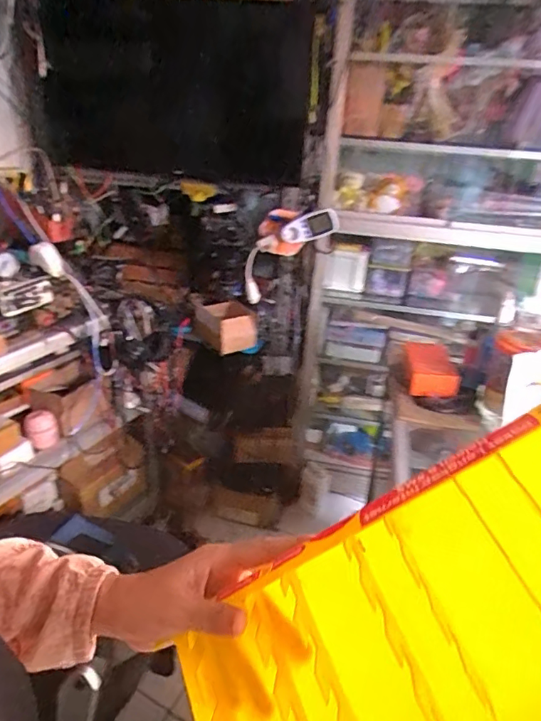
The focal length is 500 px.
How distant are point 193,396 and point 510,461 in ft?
5.537

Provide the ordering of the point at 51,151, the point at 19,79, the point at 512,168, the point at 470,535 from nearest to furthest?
1. the point at 470,535
2. the point at 19,79
3. the point at 51,151
4. the point at 512,168

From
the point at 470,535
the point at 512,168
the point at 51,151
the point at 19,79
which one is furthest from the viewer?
the point at 512,168

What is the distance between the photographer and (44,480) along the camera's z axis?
1.544 meters

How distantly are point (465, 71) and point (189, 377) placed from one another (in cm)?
135.2

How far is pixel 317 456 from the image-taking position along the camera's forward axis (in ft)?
7.203

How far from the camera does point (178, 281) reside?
1.792 meters

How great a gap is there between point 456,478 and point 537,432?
0.176 feet

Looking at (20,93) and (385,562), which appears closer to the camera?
(385,562)

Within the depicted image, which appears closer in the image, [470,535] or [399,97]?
[470,535]

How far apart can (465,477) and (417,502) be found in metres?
0.037

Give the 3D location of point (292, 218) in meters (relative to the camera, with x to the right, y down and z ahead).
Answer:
(0.067, -0.421, 1.488)

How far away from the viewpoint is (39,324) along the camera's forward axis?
1312 mm

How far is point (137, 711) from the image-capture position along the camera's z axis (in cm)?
131.9

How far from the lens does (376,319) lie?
1850 mm

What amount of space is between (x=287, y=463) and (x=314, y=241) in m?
0.853

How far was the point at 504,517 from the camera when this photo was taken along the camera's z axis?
0.295 metres

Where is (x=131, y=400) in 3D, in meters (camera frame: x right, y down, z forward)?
(-0.452, 0.131, 1.628)

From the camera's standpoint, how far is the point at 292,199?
4.997 ft

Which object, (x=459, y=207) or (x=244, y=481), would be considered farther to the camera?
(x=244, y=481)

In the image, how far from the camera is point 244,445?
181.1cm

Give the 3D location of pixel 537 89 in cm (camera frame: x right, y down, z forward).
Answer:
(82.8, -84.2, 155.4)

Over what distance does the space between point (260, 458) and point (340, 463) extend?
44.5cm
